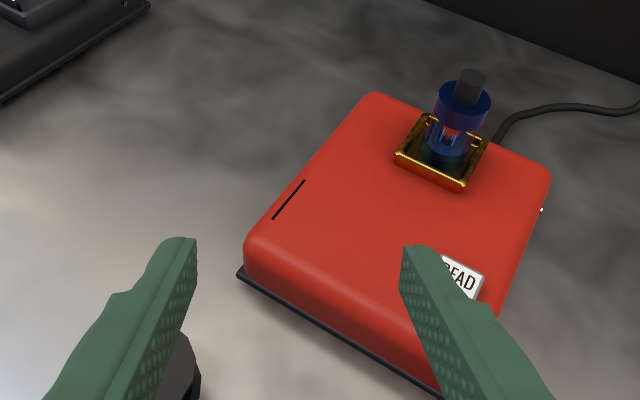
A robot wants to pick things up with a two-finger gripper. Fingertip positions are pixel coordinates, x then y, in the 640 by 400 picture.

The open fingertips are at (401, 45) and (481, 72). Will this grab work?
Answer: No

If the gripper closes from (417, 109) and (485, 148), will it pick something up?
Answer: Yes

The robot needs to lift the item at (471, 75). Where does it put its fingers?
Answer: [[407, 110], [498, 144]]

